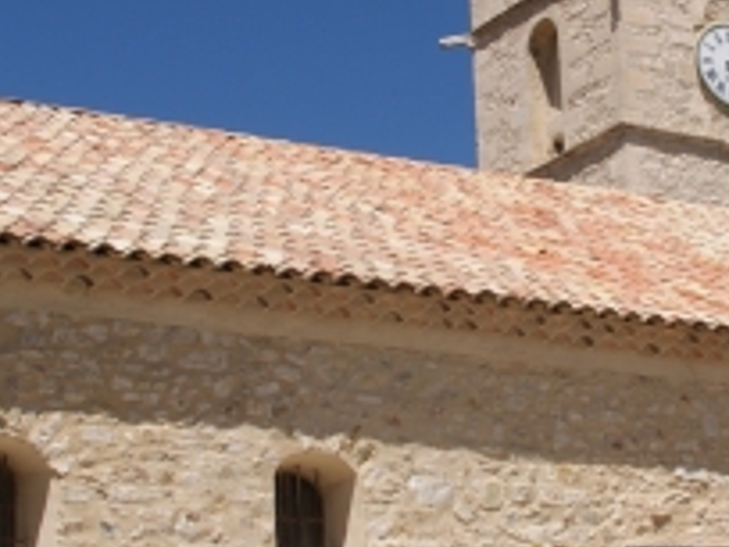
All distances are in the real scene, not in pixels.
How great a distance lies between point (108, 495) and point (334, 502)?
1780 mm

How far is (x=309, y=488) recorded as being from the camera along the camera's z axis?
46.9 feet

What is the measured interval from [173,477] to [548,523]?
2.87 m

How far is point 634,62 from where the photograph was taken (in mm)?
24005

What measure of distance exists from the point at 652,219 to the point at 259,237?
6.07 m

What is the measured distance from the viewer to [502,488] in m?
14.6

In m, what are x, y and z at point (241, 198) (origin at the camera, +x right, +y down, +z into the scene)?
(-0.92, -0.57, 15.82)

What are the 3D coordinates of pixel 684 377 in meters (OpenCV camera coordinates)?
(2.41, 0.79, 15.72)

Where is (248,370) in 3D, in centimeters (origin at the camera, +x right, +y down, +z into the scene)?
(-75, 62, 1381)

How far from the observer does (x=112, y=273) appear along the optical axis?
1326 cm

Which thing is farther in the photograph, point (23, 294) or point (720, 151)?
point (720, 151)

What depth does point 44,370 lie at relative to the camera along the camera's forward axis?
13109 mm

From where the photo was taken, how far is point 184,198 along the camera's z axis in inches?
604

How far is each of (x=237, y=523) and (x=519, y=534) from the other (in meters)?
2.18

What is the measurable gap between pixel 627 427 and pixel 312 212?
2.86 meters

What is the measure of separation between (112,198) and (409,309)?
2213 mm

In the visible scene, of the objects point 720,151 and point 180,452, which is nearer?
point 180,452

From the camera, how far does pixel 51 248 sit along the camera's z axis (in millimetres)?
12970

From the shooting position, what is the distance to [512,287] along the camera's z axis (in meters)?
14.9

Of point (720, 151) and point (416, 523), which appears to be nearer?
point (416, 523)

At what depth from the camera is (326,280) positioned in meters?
13.9
